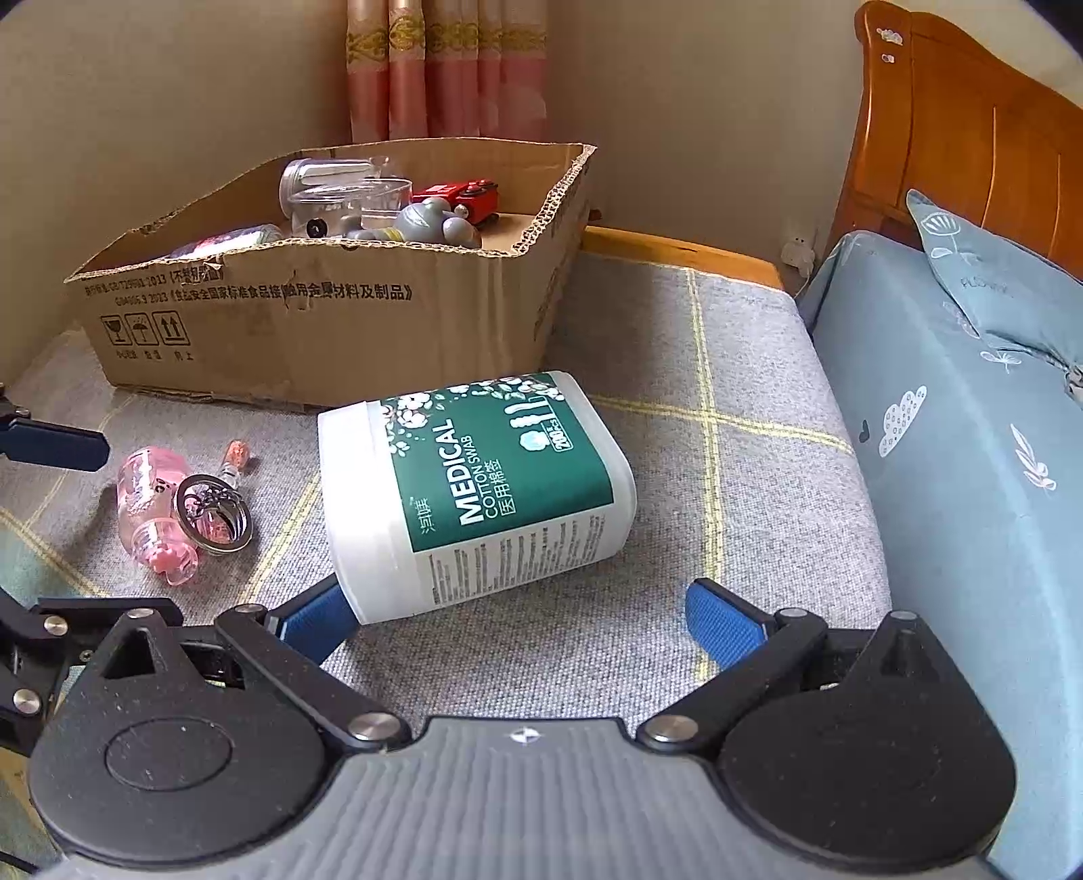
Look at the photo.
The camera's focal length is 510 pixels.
Ranked by vertical place in the image, with rank 1 nearest the top edge, which of the grey toy @ (430, 221) or the white cotton swab jar @ (457, 493) has the lower-numbered rank? -> the grey toy
If the photo were flipped horizontally, which side would the cardboard box @ (325, 322) be on, right or left? -> right
If a scanner read this picture from top to bottom, which of the grey toy @ (430, 221) or the white cotton swab jar @ (457, 493) would get scanned first? -> the grey toy
